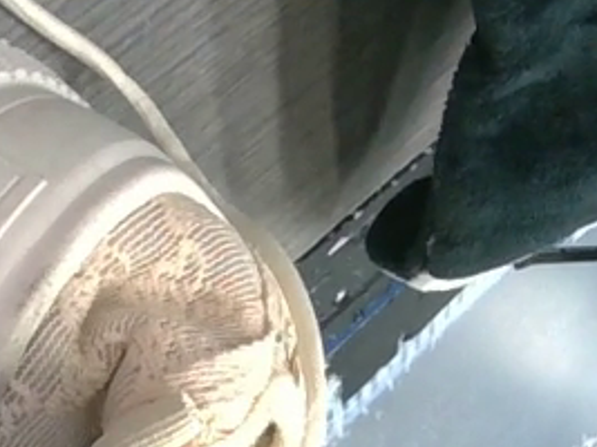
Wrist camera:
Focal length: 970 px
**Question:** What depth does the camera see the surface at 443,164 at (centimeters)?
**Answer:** 28.9 cm.

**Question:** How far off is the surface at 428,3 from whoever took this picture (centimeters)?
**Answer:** 36.0 cm.

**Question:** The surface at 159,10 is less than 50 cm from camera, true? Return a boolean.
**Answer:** True

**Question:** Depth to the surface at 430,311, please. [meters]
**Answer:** 0.482 m.

